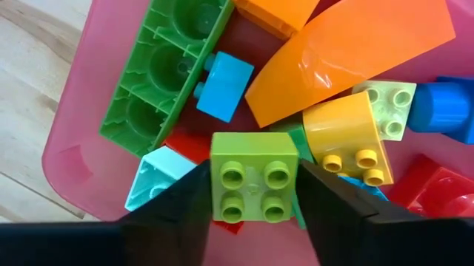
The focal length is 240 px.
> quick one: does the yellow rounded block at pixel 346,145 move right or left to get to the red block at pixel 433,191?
Right.
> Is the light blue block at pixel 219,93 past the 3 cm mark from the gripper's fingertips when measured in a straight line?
Yes.
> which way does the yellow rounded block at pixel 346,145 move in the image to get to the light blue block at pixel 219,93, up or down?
Up.
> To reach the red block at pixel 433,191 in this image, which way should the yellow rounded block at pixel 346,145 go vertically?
Down.
